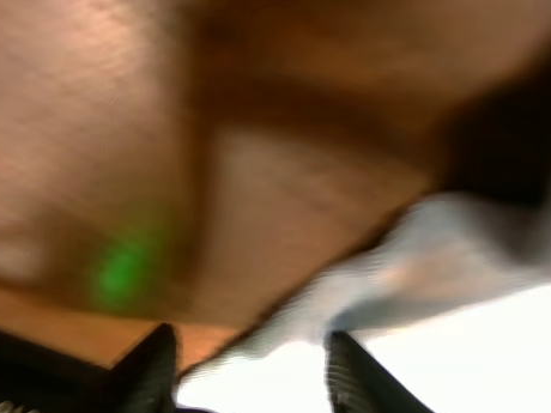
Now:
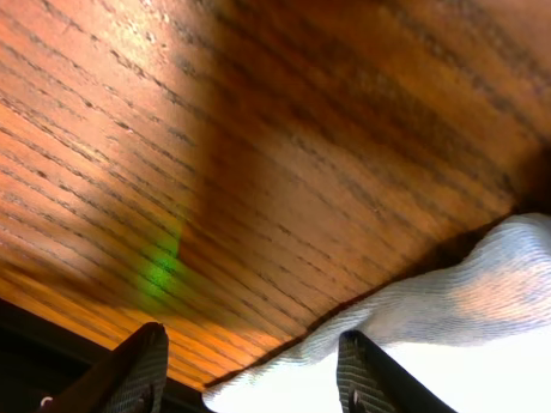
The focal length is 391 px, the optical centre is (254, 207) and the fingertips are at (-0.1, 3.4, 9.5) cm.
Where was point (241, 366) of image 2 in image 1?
[203, 358]
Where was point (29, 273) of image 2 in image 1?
out of view
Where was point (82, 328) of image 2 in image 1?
[33, 334]
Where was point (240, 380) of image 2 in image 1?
[201, 373]
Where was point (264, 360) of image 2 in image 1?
[220, 352]
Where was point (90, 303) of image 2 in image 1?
[36, 307]
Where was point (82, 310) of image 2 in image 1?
[29, 315]
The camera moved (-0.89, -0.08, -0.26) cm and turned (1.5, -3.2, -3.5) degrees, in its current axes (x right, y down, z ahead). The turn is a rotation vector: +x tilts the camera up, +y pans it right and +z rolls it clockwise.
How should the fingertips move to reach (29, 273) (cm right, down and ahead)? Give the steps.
Match in image 1: out of view, so can't triangulate
Depth ≈ 10.4 cm
Right of the camera = (x − centre x) × depth / focal length = (29 − 254) × 10.4 / 391 = -6.0 cm
Down from the camera = (y − centre y) × depth / focal length = (273 − 207) × 10.4 / 391 = 1.8 cm
Offset = (right, down, depth) − fingertips = (-6.0, 1.8, 10.4) − (-0.1, 3.4, 9.5) = (-5.9, -1.6, 0.9) cm
Between the fingers? no
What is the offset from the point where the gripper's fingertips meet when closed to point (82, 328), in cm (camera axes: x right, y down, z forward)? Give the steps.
Match in image 1: (33, 334)
Lens distortion: small
With the camera's turn undone = (33, 334) rotated by (-1.5, 3.2, 3.5) degrees = (52, 329)
Parallax in x = 52 − 82 = -30 px
Pixels from centre = 52 − 254 = -202 px
Depth = (focal length × move right − pixels from centre × move ahead) / parallax = (391 × (-0.89) − (-202) × (-0.26)) / (-30) = (-347.99 − 52.52) / (-30) = -400.51 / (-30) = 13.4 cm
Right of the camera = (x − centre x) × depth / focal length = (82 − 254) × 13.4 / 391 = -5.9 cm
Down from the camera = (y − centre y) × depth / focal length = (328 − 207) × 13.4 / 391 = 4.1 cm
Offset = (right, down, depth) − fingertips = (-5.9, 4.1, 13.4) − (-0.1, 3.4, 9.5) = (-5.8, 0.7, 3.9) cm
Between the fingers? no
